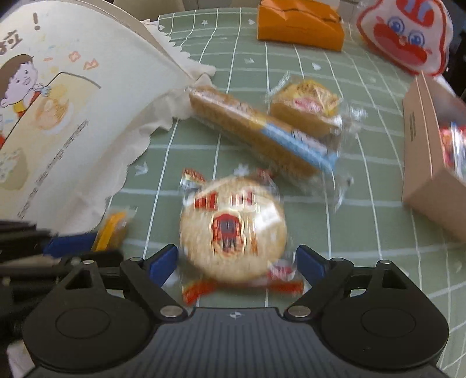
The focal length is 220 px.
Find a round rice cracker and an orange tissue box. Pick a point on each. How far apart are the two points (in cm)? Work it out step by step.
Round rice cracker: pixel (232, 242), depth ≈ 12.1 cm
Orange tissue box: pixel (309, 22), depth ≈ 25.9 cm
Difference in the image plane ≈ 33.8 cm
Depth difference = 25.9 − 12.1 = 13.8 cm
Distance = √(difference in the image plane² + depth difference²) = √(33.8² + 13.8²) = 36.5 cm
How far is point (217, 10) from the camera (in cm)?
34.5
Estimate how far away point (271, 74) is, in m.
0.259
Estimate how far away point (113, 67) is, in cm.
17.1
